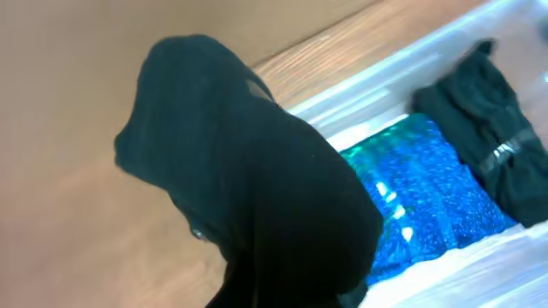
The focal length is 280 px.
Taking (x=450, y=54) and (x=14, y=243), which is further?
(x=14, y=243)

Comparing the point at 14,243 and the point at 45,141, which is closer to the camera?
the point at 45,141

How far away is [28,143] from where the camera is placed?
0.416 m

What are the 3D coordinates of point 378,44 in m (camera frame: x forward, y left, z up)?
(0.455, -0.167, 0.183)

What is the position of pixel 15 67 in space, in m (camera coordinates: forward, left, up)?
(0.304, 0.288, 0.097)

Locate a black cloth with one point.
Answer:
[256,188]

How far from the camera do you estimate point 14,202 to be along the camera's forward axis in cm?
50.3

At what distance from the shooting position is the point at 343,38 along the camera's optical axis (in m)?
0.468

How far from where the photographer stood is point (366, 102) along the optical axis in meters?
0.434

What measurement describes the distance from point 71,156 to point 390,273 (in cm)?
54.9

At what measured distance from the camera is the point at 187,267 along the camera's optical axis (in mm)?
424

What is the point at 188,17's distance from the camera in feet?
1.130

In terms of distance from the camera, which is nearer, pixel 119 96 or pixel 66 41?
pixel 66 41

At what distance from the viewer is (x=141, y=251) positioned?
44.2 centimetres

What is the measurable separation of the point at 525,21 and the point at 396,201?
362mm

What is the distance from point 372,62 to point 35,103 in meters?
0.486

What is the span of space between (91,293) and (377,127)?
1.710ft

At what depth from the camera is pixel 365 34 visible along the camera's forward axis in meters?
0.463
